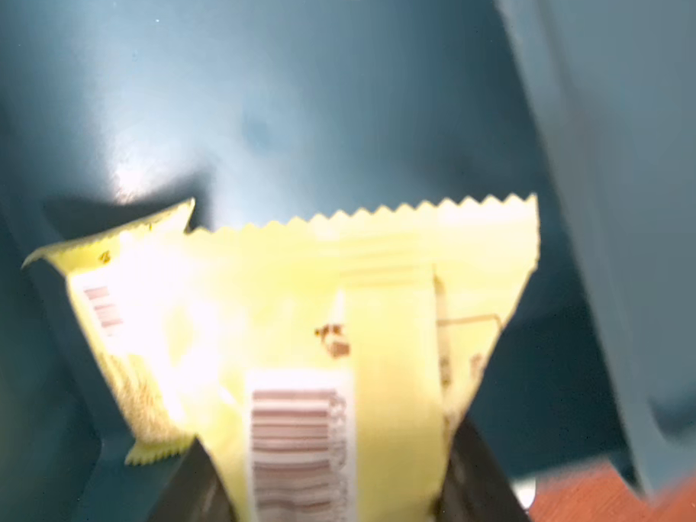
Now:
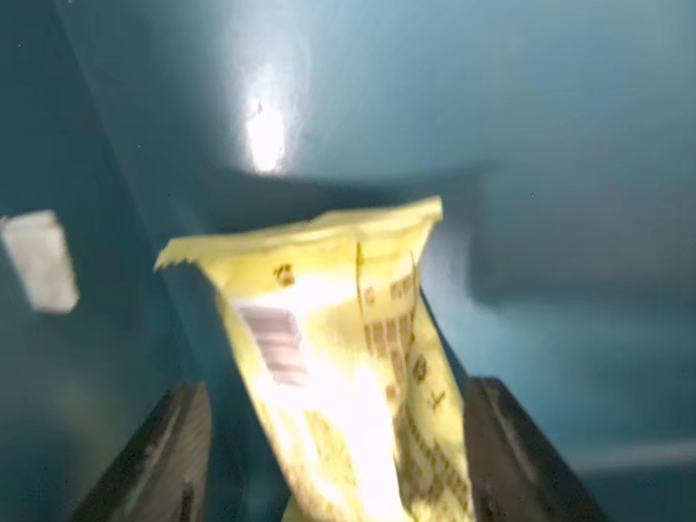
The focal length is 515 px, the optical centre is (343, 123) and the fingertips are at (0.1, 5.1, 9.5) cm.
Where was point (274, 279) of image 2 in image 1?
[98, 261]
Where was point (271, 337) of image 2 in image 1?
[100, 302]
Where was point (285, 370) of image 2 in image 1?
[111, 325]
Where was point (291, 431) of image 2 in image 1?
[122, 373]
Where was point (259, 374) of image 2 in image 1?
[98, 334]
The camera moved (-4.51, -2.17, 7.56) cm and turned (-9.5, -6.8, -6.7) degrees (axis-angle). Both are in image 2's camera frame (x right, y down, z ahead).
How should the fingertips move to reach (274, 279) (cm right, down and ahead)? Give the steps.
Same point in image 1: (98, 261)
Lens distortion: small
Without the rotation = (98, 261) rotated by (9.5, 6.8, 6.7) degrees = (166, 145)
Parallax in y = 145 − 279 = -134 px
Pixels from centre = 145 − 123 = 22 px
Depth = (focal length × move down − pixels from centre × move ahead) / parallax = (515 × (-2.17) − 22 × 7.56) / (-134) = (-1117.55 − 166.32) / (-134) = -1283.87 / (-134) = 9.6 cm
Right of the camera ≈ -1.3 cm
Down from the camera ≈ 2.7 cm
From the fingertips = (right, down, depth) − fingertips = (-1.3, 2.7, 9.6) − (0.1, 5.1, 9.5) = (-1.4, -2.4, 0.1) cm
If I closed now, would that point be between the fingertips? no
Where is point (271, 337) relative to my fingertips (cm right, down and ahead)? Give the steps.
Same point in image 1: (100, 302)
Lens distortion: small
Without the rotation = (100, 302) rotated by (9.5, 6.8, 6.7) degrees = (166, 181)
Parallax in y = 181 − 337 = -156 px
Pixels from centre = 181 − 123 = 58 px
Depth = (focal length × move down − pixels from centre × move ahead) / parallax = (515 × (-2.17) − 58 × 7.56) / (-156) = (-1117.55 − 438.48) / (-156) = -1556.03 / (-156) = 10.0 cm
Right of the camera ≈ -1.4 cm
Down from the camera ≈ 3.9 cm
From the fingertips = (right, down, depth) − fingertips = (-1.4, 3.9, 10.0) − (0.1, 5.1, 9.5) = (-1.5, -1.2, 0.5) cm
If I closed now, would that point be between the fingertips? maybe
